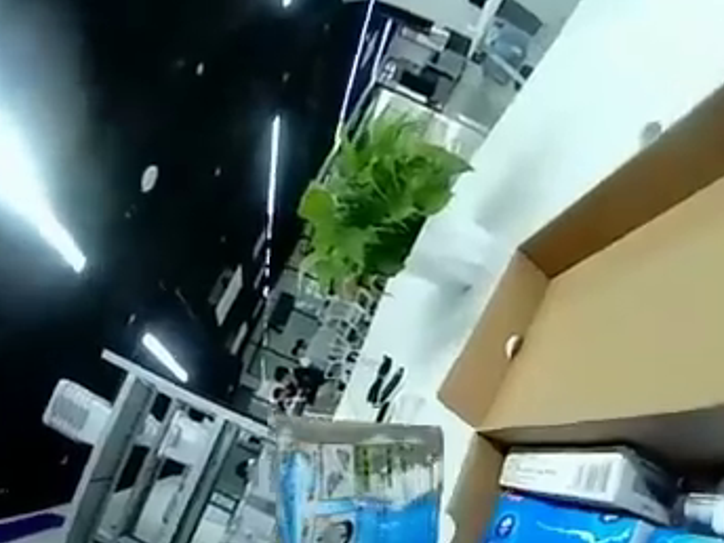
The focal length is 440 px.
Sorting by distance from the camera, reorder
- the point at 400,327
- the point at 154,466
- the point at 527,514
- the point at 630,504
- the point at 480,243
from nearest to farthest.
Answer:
the point at 630,504, the point at 527,514, the point at 480,243, the point at 400,327, the point at 154,466

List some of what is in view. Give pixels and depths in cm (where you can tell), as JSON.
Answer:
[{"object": "green plant", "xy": [379, 200], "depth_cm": 73.1}, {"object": "box", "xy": [708, 297]}, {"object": "small carton", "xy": [590, 476], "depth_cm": 19.2}]

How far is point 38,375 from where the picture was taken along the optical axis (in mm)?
2349

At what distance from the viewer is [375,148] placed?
738 mm

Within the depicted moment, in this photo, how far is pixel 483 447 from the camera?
11.48 inches

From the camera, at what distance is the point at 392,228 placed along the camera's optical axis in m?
0.730

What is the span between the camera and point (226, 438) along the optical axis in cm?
230.5

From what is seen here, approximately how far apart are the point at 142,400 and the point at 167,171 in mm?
1896

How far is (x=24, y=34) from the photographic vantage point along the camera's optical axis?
141.3 centimetres

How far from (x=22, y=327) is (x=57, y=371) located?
614 mm

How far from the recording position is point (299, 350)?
199.94 inches

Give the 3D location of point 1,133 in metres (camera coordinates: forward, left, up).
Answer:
(1.537, 1.644, 0.791)

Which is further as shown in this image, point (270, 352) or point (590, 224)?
point (270, 352)

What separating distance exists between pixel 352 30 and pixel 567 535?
5.858 metres

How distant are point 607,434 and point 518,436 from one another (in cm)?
8.2

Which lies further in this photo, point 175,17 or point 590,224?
point 175,17

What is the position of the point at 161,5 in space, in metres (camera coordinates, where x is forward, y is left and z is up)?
(2.273, 1.143, 1.806)

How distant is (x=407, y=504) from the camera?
0.121 m
